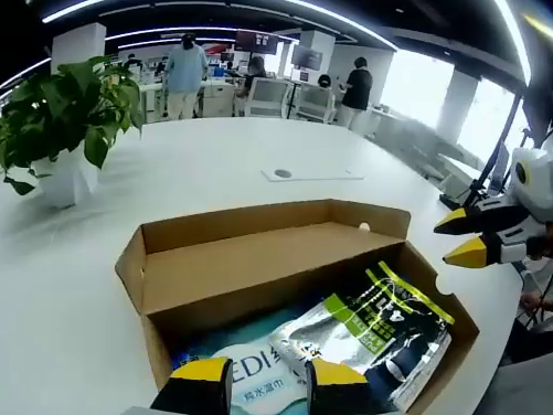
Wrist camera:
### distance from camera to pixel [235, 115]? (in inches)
108.7 in

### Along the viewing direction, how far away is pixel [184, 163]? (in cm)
52.5 cm

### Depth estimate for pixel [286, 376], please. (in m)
0.148 m

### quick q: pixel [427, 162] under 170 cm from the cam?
No

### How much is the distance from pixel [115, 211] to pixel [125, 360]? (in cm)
27.5 cm

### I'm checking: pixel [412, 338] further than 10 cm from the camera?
Yes

